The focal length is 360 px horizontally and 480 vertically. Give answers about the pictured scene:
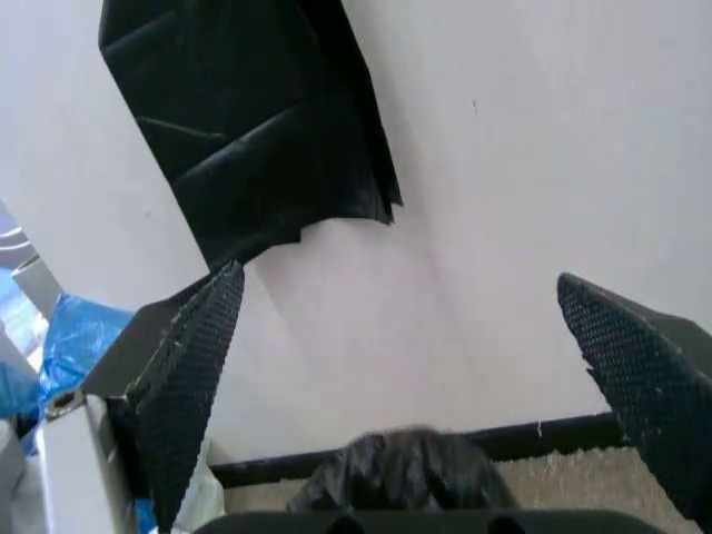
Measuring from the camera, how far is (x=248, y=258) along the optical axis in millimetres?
493

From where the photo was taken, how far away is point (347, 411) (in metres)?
0.656

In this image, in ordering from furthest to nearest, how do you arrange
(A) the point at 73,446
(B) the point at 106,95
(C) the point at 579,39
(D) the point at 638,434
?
(B) the point at 106,95, (C) the point at 579,39, (D) the point at 638,434, (A) the point at 73,446

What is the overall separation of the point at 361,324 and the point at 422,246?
0.143 metres

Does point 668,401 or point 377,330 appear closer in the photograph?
point 668,401

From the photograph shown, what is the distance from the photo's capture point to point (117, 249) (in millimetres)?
625

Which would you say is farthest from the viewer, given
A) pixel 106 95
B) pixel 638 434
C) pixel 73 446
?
pixel 106 95

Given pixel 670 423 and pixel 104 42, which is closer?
pixel 670 423

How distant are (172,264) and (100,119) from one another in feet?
0.625

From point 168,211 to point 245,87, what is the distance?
0.801ft

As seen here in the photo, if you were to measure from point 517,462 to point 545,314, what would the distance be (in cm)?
21.7

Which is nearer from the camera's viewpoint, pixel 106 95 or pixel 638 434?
pixel 638 434

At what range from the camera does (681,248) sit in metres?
0.413

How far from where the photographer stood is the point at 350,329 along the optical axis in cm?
57.8

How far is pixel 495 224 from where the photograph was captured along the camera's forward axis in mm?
454

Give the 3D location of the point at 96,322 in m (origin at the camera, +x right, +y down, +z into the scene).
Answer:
(-0.476, 0.076, 0.671)

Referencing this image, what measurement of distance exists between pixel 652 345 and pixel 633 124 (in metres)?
0.392

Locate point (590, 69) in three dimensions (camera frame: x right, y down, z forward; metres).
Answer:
(0.246, -0.152, 0.364)

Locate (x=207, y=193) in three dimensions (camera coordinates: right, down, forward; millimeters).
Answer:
(-181, -71, 457)

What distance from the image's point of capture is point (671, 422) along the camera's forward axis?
0.260 feet

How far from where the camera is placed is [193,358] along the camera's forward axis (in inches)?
3.48

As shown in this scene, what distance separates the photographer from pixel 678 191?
0.391 meters

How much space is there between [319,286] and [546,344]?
13.20 inches
